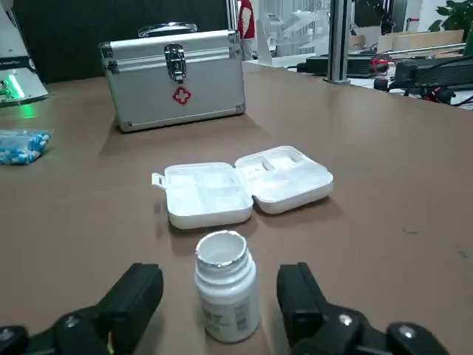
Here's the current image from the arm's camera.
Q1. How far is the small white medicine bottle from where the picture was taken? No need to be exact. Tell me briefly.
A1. The estimated depth of the small white medicine bottle from the camera is 14 cm.

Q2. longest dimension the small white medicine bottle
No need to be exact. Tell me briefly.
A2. Lengthwise, the small white medicine bottle comes in at around 6 cm.

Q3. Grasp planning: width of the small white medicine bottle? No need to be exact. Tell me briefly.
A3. The small white medicine bottle is roughly 3 cm across.

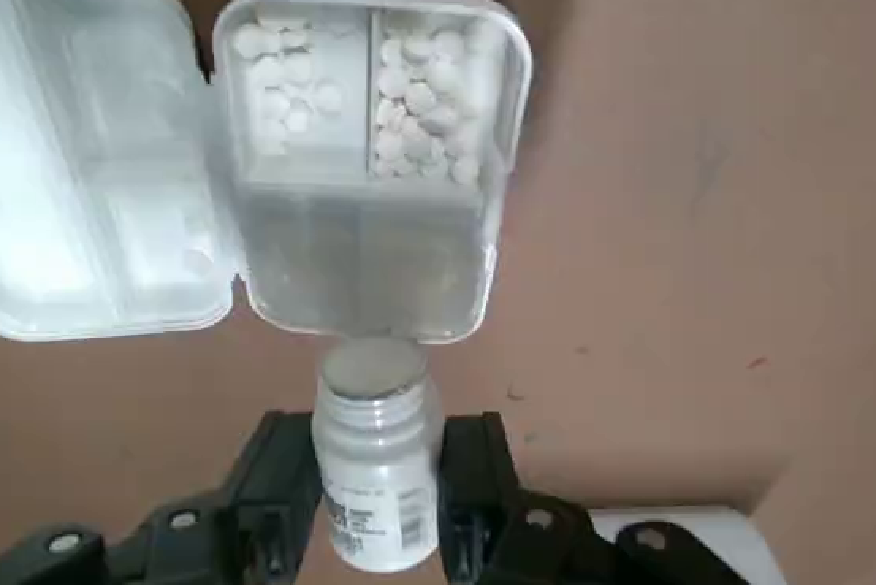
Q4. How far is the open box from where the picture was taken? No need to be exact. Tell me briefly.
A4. The estimated depth of the open box from the camera is 18 cm.

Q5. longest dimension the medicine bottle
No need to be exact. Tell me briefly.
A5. Lengthwise, the medicine bottle comes in at around 5 cm.

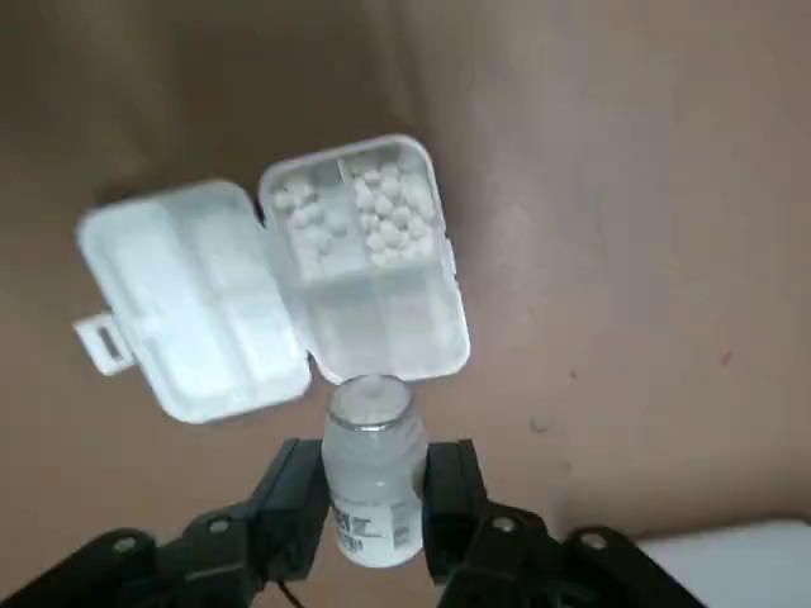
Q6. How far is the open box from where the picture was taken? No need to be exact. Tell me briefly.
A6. The estimated depth of the open box from the camera is 22 cm.

